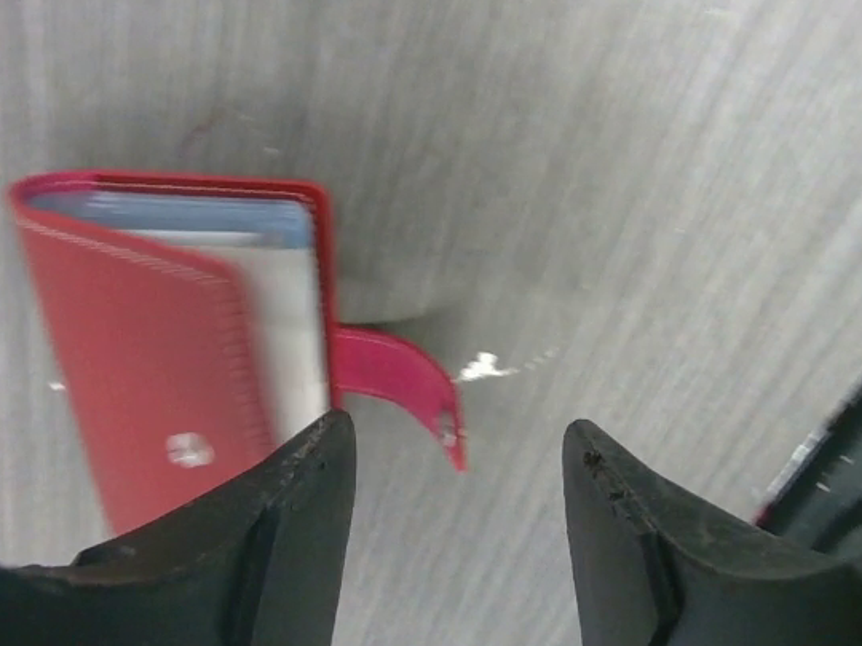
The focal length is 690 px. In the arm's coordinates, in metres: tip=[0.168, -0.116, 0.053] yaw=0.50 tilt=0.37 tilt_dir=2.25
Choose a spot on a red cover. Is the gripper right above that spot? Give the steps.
Red cover: pixel (146, 305)
Where the gripper would land: (468, 334)
Error right in the image ≈ -0.063 m
Error up in the image ≈ 0.027 m
Image right, in the arm's axes = (cos(yaw), sin(yaw)) = (cos(0.50), sin(0.50)) = (0.878, 0.479)
Image up, in the arm's axes = (-sin(yaw), cos(yaw)) = (-0.479, 0.878)
Move = error right * image right + error up * image up = -0.063 * (0.878, 0.479) + 0.027 * (-0.479, 0.878) = (-0.068, -0.006) m
Goal = tip + move = (0.168, -0.116) + (-0.068, -0.006) = (0.100, -0.122) m
Distance to move = sqrt((-0.068)^2 + (-0.006)^2) = 0.068 m
Lined up (within 0.02 m)? 0.068 >= 0.02, so no
